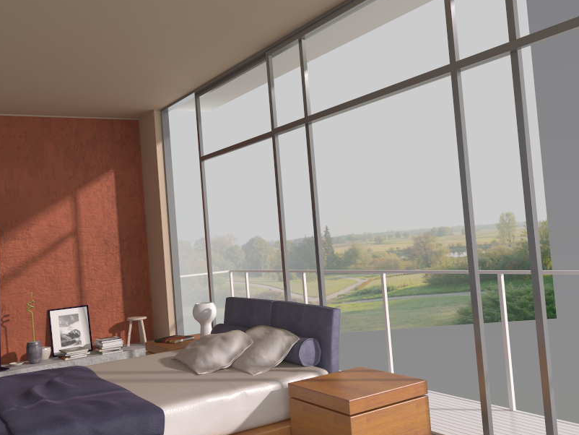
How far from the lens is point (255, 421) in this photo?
3.89 metres

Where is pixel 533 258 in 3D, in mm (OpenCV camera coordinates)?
(1336, 224, 3463)

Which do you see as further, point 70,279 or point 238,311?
point 70,279

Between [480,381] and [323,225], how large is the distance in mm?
20855

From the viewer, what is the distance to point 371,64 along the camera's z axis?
24496mm

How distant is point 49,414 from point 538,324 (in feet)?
8.84

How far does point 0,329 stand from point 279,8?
5.09 m

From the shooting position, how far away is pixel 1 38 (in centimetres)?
504

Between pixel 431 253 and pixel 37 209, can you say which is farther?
pixel 431 253

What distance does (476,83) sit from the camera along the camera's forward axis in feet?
78.4

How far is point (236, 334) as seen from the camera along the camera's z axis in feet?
15.3

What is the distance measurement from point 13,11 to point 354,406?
3491 mm

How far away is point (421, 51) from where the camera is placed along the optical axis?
24224mm

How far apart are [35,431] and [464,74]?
909 inches

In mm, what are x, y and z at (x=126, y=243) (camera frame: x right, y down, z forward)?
(-2082, 327, 8299)

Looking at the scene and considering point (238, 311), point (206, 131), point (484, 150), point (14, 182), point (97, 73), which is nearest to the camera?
point (238, 311)

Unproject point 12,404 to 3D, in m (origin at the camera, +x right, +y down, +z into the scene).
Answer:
(-1.62, 1.09, 3.83)

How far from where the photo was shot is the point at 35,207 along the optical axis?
776 cm

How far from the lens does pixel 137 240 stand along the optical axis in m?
8.37

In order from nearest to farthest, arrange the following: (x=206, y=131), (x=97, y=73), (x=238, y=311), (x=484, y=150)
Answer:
1. (x=238, y=311)
2. (x=97, y=73)
3. (x=484, y=150)
4. (x=206, y=131)

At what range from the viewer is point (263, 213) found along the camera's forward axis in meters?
25.0

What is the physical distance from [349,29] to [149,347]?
3.41 metres

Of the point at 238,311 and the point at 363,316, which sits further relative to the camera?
the point at 363,316
